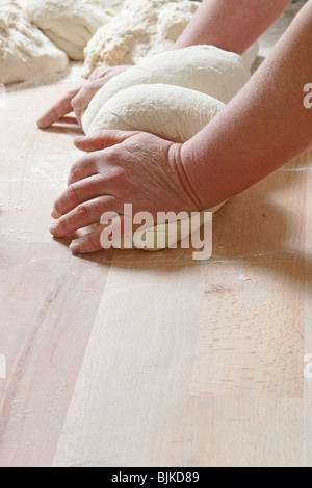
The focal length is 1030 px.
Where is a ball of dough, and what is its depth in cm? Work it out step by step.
Position in the image: (165, 125)
Opposite edges: (159, 83), (161, 247)
Apparent size = sqrt((161 - 159)**2 + (247 - 83)**2) = 164 px
True size ~ 19.0 cm
Depth = focal length * true size / apparent size = 1030 * 19.0 / 164 = 119.3 cm
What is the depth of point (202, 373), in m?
1.00
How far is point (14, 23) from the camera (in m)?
1.53
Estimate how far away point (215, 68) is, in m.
1.27
